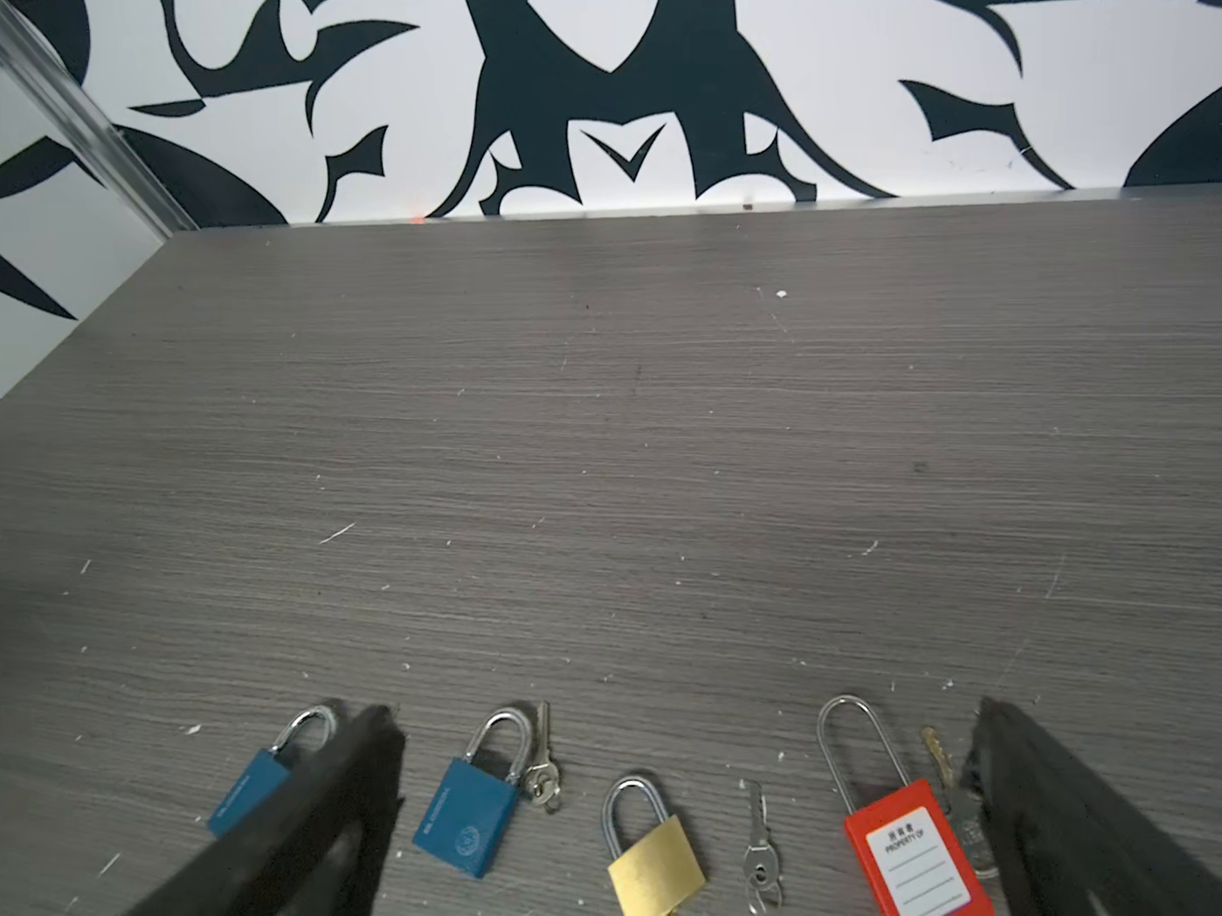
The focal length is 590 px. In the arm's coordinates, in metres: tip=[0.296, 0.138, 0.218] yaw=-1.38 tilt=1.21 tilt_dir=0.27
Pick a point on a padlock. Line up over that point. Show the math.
Padlock: at (655, 870)
Where the gripper would land: (781, 874)
Offset right in the image ≈ -0.054 m
Offset up in the image ≈ 0.001 m
Image right, in the arm's axes = (cos(yaw), sin(yaw)) = (cos(-1.38), sin(-1.38)) = (0.190, -0.982)
Image up, in the arm's axes = (-sin(yaw), cos(yaw)) = (0.982, 0.190)
Move = offset right × image right + offset up × image up = -0.054 × (0.190, -0.982) + 0.001 × (0.982, 0.190) = (-0.009, 0.053) m
Target = tip + move = (0.296, 0.138) + (-0.009, 0.053) = (0.287, 0.191) m
Distance to move = √((-0.009)² + 0.053²) = 0.054 m
Lined up before moving (within 0.02 m)? 0.054 ≥ 0.02, so no
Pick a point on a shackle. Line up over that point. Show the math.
Shackle: at (847, 699)
Where the gripper would land: (781, 874)
Offset right in the image ≈ 0.037 m
Offset up in the image ≈ 0.062 m
Image right, in the arm's axes = (cos(yaw), sin(yaw)) = (cos(-1.38), sin(-1.38)) = (0.190, -0.982)
Image up, in the arm's axes = (-sin(yaw), cos(yaw)) = (0.982, 0.190)
Move = offset right × image right + offset up × image up = 0.037 × (0.190, -0.982) + 0.062 × (0.982, 0.190) = (0.068, -0.025) m
Target = tip + move = (0.296, 0.138) + (0.068, -0.025) = (0.364, 0.113) m
Distance to move = √(0.068² + (-0.025)²) = 0.072 m
Lined up before moving (within 0.02 m)? 0.072 ≥ 0.02, so no
